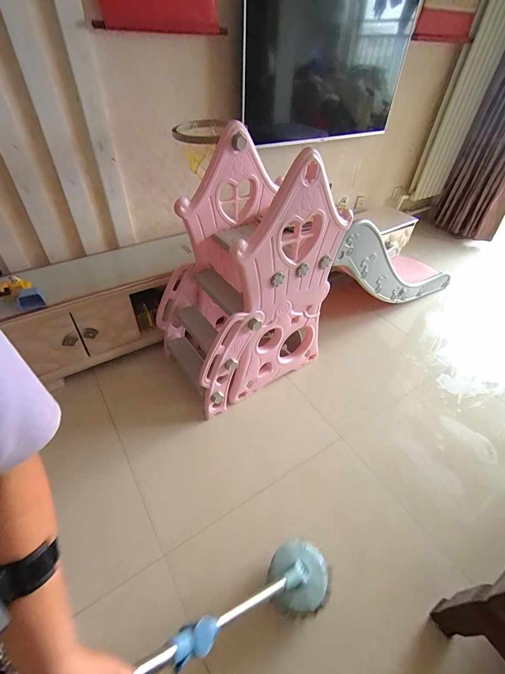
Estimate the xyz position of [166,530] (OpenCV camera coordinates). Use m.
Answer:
(-0.286, 0.643, 1.064)

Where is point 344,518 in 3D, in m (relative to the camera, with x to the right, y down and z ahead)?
(0.314, 0.621, 1.096)

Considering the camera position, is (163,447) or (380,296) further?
(380,296)

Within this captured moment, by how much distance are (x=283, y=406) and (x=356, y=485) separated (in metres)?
0.408

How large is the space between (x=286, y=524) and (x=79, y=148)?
1552mm

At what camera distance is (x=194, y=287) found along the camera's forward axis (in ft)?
4.345

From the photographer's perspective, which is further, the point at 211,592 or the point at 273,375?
the point at 273,375

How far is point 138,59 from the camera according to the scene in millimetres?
1127

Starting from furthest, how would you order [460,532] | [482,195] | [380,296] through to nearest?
1. [482,195]
2. [380,296]
3. [460,532]

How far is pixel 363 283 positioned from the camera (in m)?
1.435

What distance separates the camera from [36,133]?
1.133 metres

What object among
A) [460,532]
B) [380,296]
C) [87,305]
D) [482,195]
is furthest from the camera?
[482,195]

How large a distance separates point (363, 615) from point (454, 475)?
0.592 m

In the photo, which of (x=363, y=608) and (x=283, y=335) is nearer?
(x=363, y=608)

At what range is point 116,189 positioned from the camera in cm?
132.4

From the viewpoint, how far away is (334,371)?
1514mm

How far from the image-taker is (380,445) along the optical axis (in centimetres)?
127.6

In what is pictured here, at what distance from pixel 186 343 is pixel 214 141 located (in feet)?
2.607

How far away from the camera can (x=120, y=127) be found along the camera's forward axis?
1.216 m

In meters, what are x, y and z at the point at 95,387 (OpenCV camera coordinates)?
(-0.662, 0.212, 1.351)

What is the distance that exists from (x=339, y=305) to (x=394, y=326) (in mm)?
326

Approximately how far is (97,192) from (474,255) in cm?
230.0

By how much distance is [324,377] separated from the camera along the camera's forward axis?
4.886 ft
